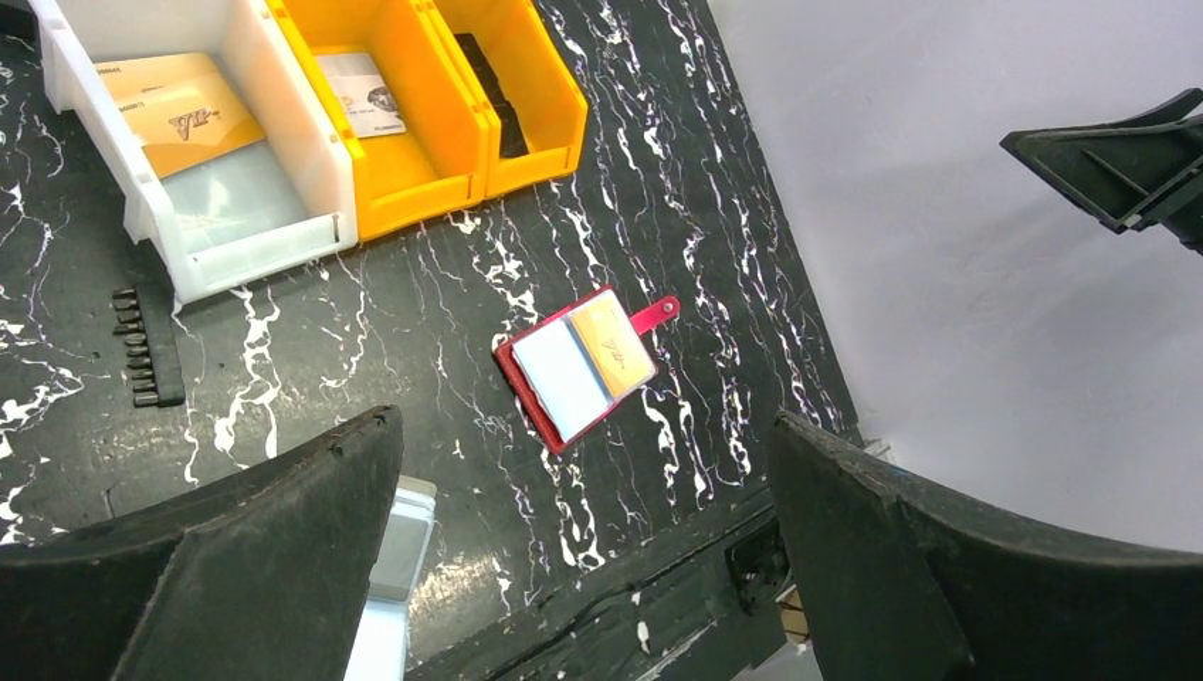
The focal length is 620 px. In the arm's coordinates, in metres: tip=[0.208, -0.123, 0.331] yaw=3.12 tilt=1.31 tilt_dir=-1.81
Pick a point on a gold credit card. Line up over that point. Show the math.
Gold credit card: pixel (607, 336)
Spot straight below the gripper: (267, 513)
Gap right in the picture ≈ 0.260 m
Gap up in the picture ≈ 0.176 m
Picture right, in the arm's axes = (cos(yaw), sin(yaw)) = (cos(3.12), sin(3.12)) = (-1.000, 0.022)
Picture up, in the arm's axes = (-sin(yaw), cos(yaw)) = (-0.022, -1.000)
Move = gap right * picture right + gap up * picture up = 0.260 * (-1.000, 0.022) + 0.176 * (-0.022, -1.000) = (-0.264, -0.170) m
Target = tip + move = (0.208, -0.123) + (-0.264, -0.170) = (-0.056, -0.293) m
Length of the move = sqrt((-0.264)^2 + (-0.170)^2) = 0.314 m
Lined up before moving (within 0.02 m)? 0.314 >= 0.02, so no
